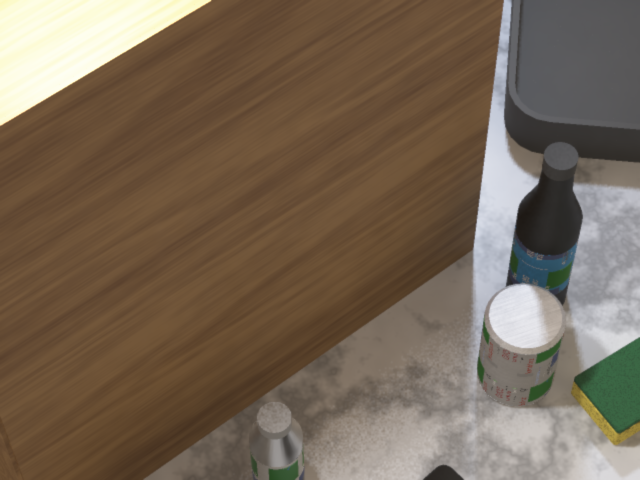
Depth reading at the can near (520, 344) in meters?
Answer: Looks like 1.52 m.
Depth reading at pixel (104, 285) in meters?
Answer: Looks like 1.29 m.
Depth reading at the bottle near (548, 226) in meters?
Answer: Looks like 1.54 m.
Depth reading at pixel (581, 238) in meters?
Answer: Looks like 1.71 m.
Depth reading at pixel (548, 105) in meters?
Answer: Looks like 1.80 m.
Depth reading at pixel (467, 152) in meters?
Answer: Looks like 1.54 m.
